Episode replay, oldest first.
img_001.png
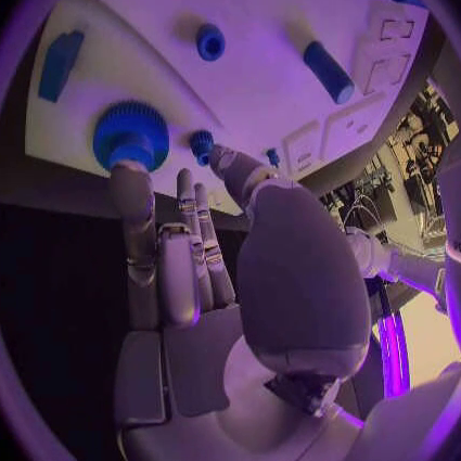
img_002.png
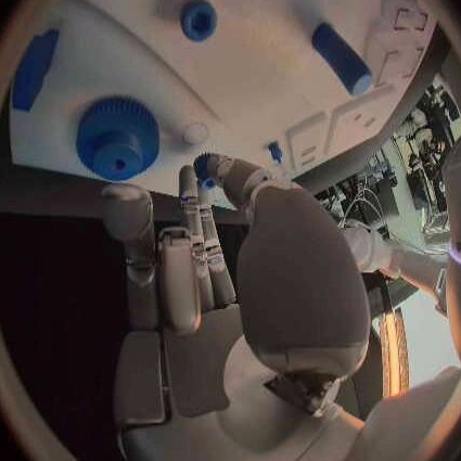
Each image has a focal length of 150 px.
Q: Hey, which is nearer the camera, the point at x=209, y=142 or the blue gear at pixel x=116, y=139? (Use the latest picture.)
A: the blue gear at pixel x=116, y=139
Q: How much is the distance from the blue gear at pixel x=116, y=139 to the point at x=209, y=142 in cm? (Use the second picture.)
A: about 8 centimeters
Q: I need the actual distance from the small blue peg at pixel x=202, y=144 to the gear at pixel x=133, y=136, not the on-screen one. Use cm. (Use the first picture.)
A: about 6 centimeters
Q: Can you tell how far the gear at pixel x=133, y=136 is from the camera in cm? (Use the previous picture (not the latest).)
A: about 8 centimeters
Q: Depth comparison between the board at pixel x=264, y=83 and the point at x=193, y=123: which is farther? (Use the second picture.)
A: the point at x=193, y=123
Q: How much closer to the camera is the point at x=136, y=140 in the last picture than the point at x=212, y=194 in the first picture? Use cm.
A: 16 centimeters
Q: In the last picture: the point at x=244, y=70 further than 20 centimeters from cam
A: no
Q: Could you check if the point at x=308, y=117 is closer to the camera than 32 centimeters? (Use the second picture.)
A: yes
